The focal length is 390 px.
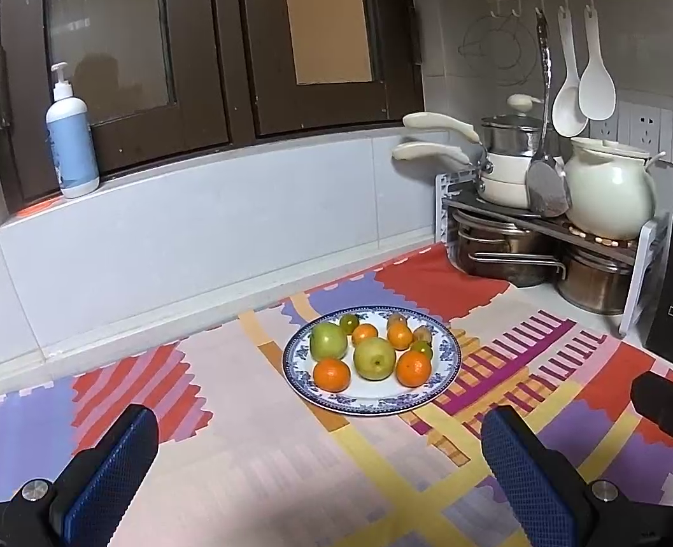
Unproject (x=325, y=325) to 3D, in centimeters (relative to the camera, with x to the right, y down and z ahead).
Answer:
(-1.4, 6.4, 47.7)

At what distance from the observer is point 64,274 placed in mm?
440

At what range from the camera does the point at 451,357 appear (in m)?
0.452

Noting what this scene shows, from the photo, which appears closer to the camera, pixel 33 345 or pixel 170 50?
pixel 33 345

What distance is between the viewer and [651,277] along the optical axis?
48.9 cm

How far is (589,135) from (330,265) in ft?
1.773

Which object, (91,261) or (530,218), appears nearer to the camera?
(91,261)

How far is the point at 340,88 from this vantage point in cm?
63.7

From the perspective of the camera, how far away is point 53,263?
0.427m

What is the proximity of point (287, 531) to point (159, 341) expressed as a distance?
35.8 centimetres

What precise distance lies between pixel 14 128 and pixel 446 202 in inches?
28.36

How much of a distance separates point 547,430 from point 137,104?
67.7 centimetres

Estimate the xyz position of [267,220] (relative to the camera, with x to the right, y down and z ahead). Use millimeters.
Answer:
(-104, -81, 579)

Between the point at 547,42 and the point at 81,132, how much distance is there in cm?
70.0

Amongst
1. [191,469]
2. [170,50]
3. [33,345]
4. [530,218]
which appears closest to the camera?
[191,469]

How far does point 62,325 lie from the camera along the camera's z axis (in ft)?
1.497

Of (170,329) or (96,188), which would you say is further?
(170,329)

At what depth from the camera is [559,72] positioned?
51.5 cm

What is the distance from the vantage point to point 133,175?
1.617ft

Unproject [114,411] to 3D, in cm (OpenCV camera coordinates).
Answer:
(-27.8, 17.0, 41.1)

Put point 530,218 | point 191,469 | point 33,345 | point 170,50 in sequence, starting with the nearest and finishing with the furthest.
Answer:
point 191,469, point 33,345, point 170,50, point 530,218

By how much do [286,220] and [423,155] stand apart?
25.4 centimetres

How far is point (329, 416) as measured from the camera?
39.8 centimetres
